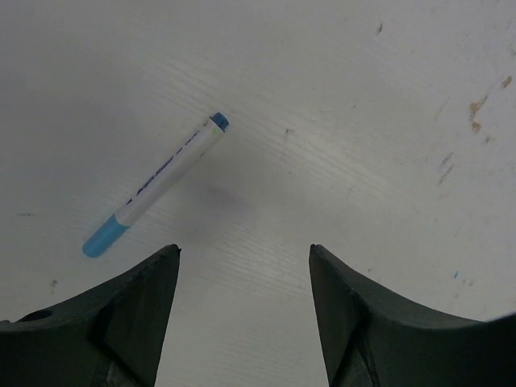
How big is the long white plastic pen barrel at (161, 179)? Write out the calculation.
True size ~ 12.5 cm
Endpoints: (85, 254), (225, 117)
Size in the image = sqrt((225 - 85)**2 + (254 - 117)**2) = 196 px
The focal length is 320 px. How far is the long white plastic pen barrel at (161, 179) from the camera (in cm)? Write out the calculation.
Distance = focal length * true size / size in the image = 320 * 12.5 / 196 = 20.4 cm
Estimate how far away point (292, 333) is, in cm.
24.2
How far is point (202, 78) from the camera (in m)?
0.193
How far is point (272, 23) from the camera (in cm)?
19.3
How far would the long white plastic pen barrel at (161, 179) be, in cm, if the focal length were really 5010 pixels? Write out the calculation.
Distance = focal length * true size / size in the image = 5010 * 12.5 / 196 = 319.5 cm
